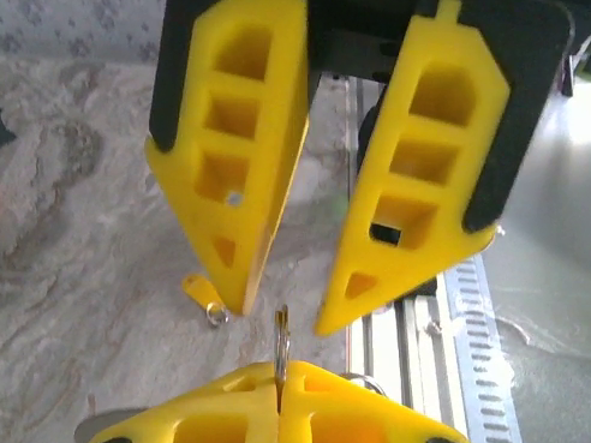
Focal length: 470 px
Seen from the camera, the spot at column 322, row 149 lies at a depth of 56.2 centimeters.
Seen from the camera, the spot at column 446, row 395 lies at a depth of 38.1 centimeters.
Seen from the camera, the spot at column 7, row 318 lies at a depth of 39.6 centimeters.
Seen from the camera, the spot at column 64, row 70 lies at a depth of 63.8 centimeters.
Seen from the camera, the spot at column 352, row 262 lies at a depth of 9.1 centimeters.
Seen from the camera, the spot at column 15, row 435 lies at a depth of 33.8 centimeters.
